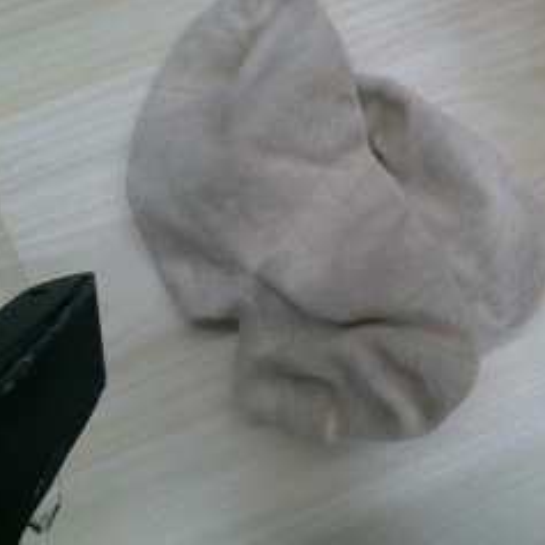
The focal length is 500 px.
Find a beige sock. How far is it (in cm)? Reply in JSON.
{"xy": [339, 256], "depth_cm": 17.4}
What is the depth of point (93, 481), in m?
0.167
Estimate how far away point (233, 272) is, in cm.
17.6
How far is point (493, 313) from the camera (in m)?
0.176
